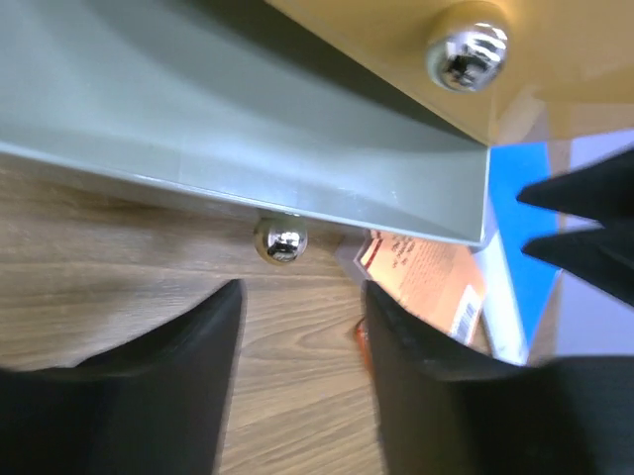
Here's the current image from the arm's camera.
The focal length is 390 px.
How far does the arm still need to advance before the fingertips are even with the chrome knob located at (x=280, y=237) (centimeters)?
~1.6 centimeters
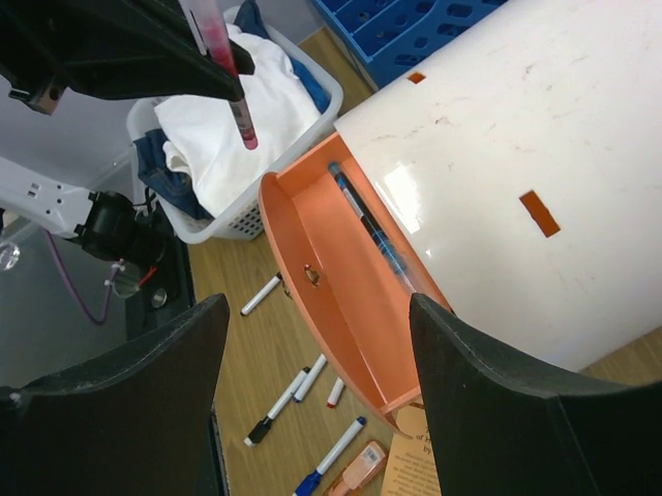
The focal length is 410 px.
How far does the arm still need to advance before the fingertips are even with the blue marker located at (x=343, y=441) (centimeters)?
~3.6 centimeters
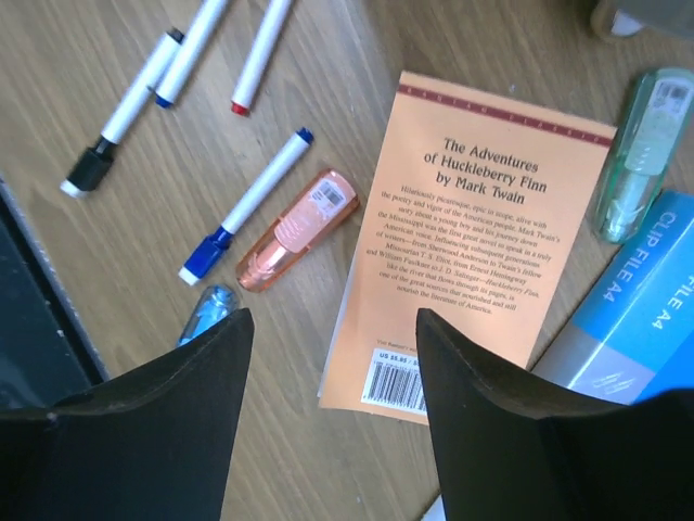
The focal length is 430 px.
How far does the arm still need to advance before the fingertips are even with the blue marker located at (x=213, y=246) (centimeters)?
~8.2 centimeters
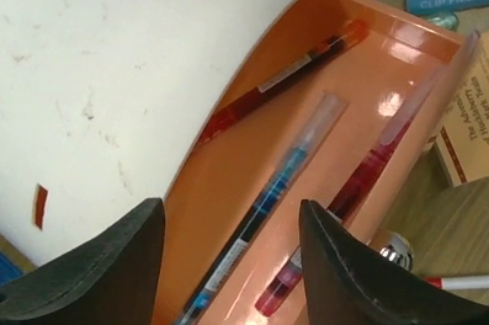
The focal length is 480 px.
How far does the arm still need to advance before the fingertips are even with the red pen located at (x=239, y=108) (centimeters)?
~9.2 centimeters
